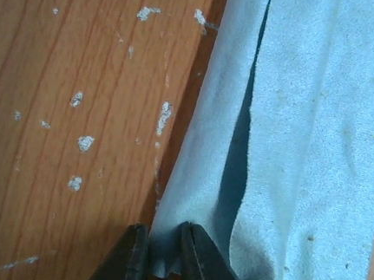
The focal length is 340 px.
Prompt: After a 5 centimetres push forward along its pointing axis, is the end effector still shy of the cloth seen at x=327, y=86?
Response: no

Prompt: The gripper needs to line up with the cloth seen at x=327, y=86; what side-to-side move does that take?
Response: From here, 5.1 centimetres right.

